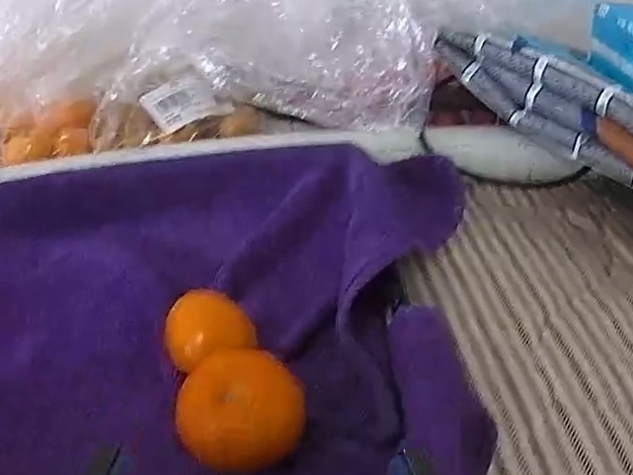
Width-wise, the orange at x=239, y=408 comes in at 4.0 centimeters.
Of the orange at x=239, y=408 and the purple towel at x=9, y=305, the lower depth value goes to the orange.
